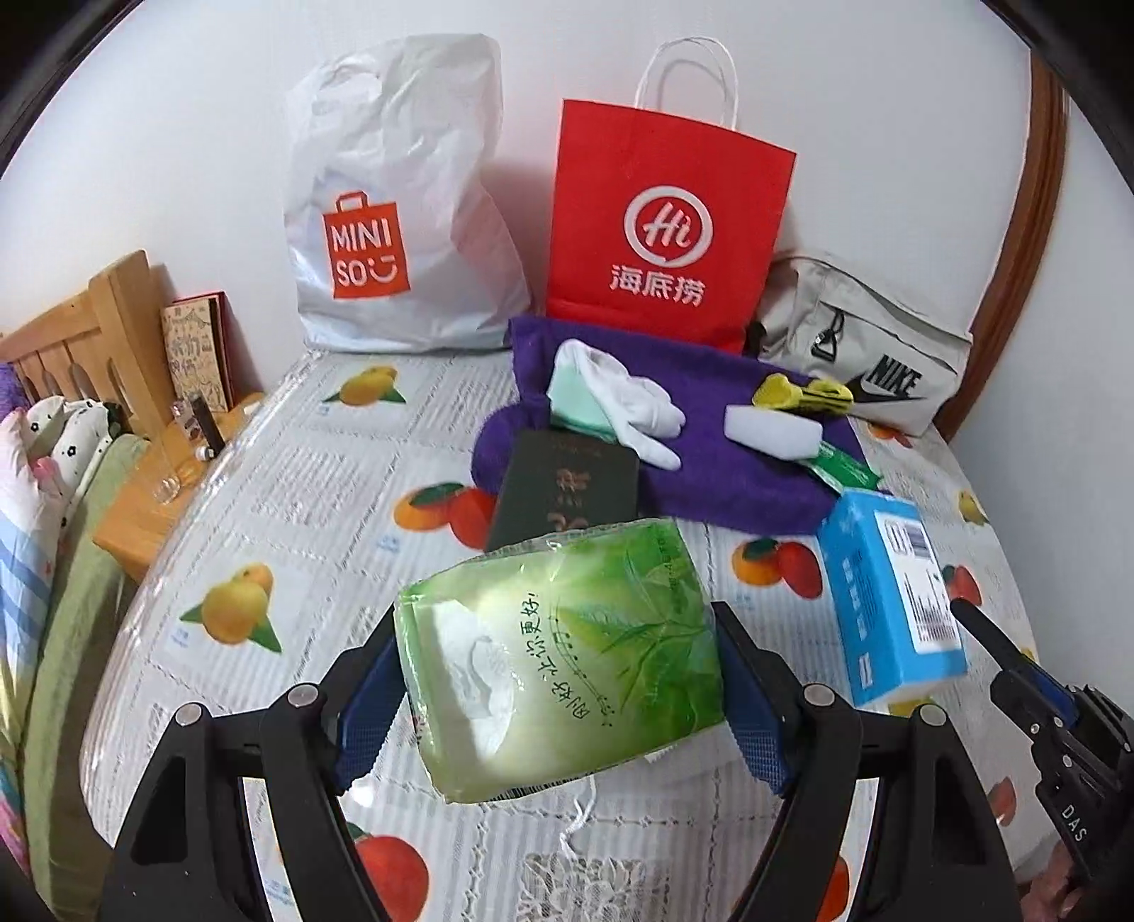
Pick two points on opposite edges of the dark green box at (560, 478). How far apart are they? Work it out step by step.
Real span ≈ 8.8 cm
Endpoints: (499, 492), (639, 461)
Apparent span = √((639 − 499)² + (492 − 461)²) = 143 px
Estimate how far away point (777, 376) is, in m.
0.366
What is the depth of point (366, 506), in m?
0.295
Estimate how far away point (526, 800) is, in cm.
18.2
